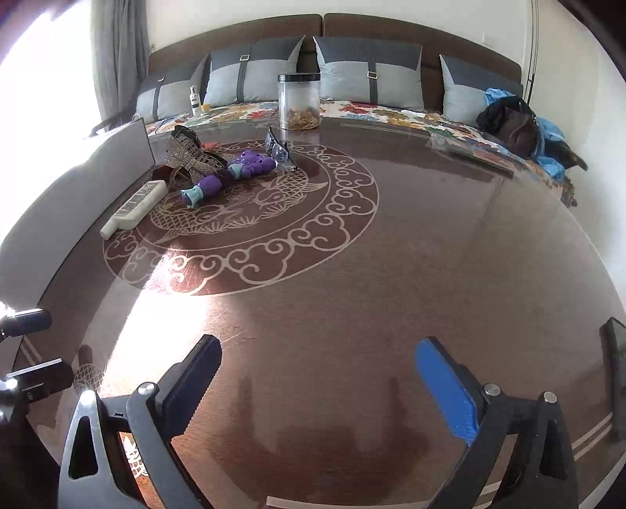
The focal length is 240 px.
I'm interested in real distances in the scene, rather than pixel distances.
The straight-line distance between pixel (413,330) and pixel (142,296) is 208 mm.
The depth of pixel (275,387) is 122 mm.
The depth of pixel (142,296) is 159 mm.
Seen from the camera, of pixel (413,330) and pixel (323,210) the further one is pixel (323,210).
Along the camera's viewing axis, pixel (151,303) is 155 mm out.
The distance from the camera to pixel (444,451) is 92 mm.
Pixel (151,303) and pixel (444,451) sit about 224 mm from each other.
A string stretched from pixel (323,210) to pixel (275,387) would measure 164 mm.
